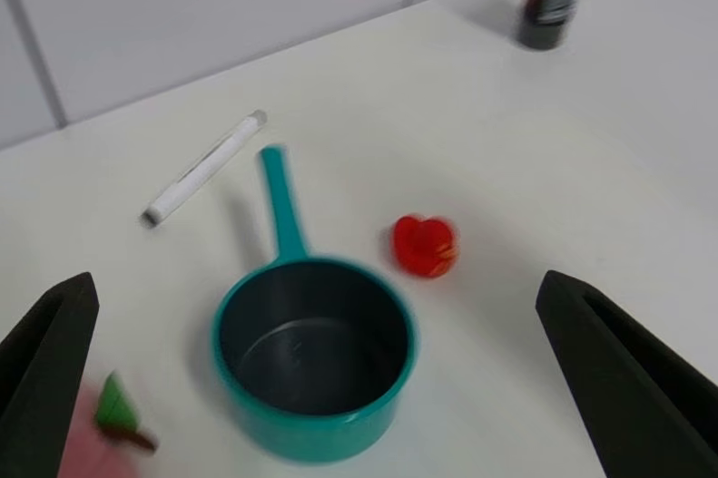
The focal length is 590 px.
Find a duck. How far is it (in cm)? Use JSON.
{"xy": [425, 247], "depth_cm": 39.6}
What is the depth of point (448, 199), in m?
0.46
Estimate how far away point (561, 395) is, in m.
0.35
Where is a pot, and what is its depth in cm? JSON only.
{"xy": [315, 356], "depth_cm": 37.6}
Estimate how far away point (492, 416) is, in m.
0.35
